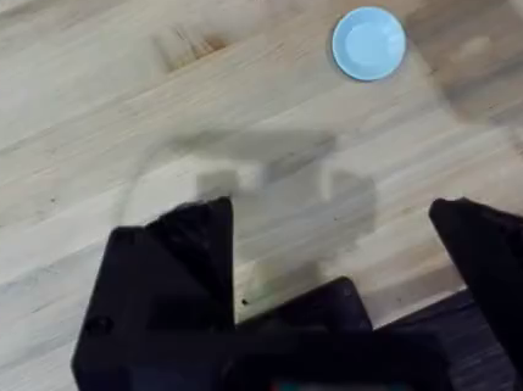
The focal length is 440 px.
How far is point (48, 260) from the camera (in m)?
0.50
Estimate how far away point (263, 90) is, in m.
0.49
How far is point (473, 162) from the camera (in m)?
0.50
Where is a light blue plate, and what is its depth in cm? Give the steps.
Pixel: (370, 35)
Edges: (332, 43), (405, 43)
Size in the image = 405 - 332 = 73 px
Real size ~ 8.0 cm
Distance = focal length * real size / size in the image = 440 * 8.0 / 73 = 48.2 cm
